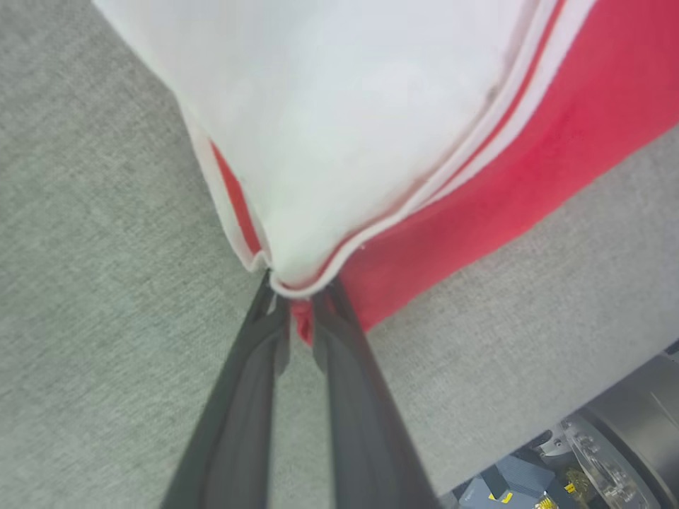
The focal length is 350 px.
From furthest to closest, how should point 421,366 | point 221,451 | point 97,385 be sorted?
point 421,366 > point 97,385 > point 221,451

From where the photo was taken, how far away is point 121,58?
7.9 cm

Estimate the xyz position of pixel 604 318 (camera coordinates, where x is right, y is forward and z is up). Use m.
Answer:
(0.100, 0.135, -0.024)

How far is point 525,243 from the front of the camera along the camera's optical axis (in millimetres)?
116

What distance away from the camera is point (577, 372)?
143 millimetres

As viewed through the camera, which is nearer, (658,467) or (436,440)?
(436,440)

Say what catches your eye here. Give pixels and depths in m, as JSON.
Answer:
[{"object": "garment", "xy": [359, 128], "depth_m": 0.089}]

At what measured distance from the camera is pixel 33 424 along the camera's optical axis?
10.6 centimetres

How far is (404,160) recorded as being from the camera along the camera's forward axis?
3.63 inches

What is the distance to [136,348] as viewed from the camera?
10.3 cm

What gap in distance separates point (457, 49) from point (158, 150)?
0.263 ft

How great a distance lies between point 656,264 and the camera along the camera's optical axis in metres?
0.131

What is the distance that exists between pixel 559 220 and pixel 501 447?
100 millimetres

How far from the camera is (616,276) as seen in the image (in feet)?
0.424

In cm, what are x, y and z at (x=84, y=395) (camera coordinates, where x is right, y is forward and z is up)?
(-8.1, 10.5, -4.5)

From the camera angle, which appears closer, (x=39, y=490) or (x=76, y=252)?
(x=76, y=252)

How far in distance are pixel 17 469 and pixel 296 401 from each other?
0.100m

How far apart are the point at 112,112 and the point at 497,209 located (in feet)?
0.359
